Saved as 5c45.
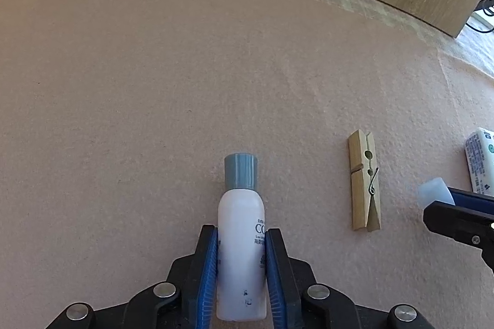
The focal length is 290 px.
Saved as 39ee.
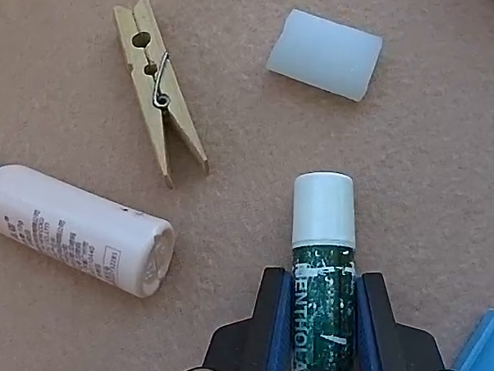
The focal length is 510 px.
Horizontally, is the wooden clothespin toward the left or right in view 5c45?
right

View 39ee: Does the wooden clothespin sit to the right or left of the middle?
left

